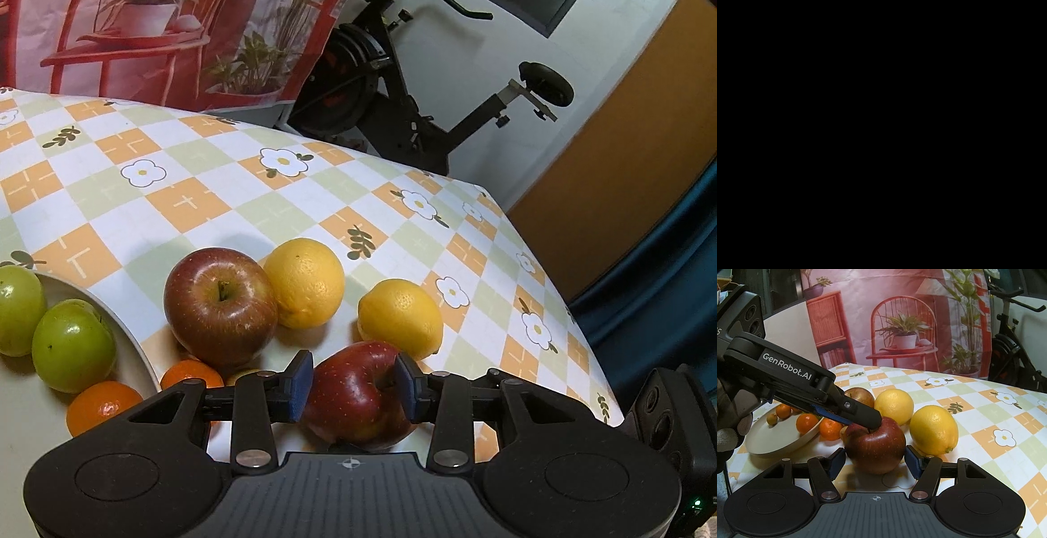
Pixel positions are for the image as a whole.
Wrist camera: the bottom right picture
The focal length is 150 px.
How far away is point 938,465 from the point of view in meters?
0.083

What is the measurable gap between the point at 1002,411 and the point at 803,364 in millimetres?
306

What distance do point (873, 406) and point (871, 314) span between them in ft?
2.434

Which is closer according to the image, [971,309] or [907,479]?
[907,479]

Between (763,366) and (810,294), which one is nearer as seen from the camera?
(763,366)

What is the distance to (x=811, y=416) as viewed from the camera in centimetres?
23.6

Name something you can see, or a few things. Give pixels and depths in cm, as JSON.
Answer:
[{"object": "printed backdrop", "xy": [902, 320], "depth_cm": 76.7}, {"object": "dark red apple", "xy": [875, 445], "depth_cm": 12.0}, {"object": "beige plate", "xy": [778, 440], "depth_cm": 24.2}]

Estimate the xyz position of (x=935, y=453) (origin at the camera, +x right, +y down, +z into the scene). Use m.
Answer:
(0.067, 0.045, 0.156)

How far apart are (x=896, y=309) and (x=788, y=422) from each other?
0.809m

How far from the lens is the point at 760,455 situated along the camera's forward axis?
0.185 metres

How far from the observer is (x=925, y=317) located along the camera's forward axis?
75.8 cm

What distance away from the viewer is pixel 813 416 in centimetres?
23.9

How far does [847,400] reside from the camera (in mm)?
120

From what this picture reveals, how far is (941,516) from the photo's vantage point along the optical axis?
4.2 cm

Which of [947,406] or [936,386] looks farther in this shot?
[936,386]

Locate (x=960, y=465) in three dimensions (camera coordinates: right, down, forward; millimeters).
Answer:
(51, 31, 78)

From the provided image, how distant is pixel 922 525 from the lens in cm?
4.0

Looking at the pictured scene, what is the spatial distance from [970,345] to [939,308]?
348 mm
